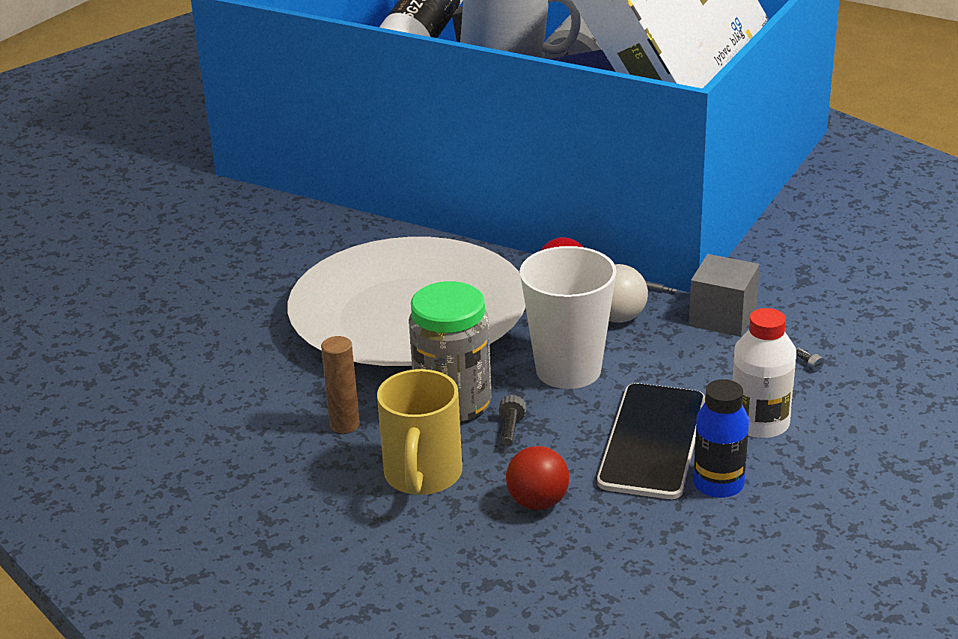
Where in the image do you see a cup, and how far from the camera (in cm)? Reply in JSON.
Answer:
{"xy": [568, 318], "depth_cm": 138.7}

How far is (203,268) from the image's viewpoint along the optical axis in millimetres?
1645

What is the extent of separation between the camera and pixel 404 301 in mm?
1570

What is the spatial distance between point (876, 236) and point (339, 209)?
581 mm

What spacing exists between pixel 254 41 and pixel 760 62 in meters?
0.54

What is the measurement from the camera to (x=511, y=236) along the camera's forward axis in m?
1.65

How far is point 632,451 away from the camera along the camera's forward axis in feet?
4.42

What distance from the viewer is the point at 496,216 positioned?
5.397 feet

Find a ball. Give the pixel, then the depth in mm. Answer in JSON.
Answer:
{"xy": [537, 477], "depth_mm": 1268}

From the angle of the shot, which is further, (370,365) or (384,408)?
(370,365)

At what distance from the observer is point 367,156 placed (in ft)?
5.55

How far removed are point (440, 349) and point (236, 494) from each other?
0.21 m

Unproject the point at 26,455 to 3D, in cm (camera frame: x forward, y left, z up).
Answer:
(138.7, 40.1, -12.0)

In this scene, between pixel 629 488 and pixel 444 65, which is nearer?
pixel 629 488

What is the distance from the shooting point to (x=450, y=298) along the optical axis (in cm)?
136.7

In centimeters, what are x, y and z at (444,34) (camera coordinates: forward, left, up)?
(204.9, 4.6, 37.2)

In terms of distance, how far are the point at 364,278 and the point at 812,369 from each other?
1.510 ft

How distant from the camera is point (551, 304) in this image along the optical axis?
1.38 m

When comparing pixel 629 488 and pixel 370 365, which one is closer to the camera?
pixel 629 488
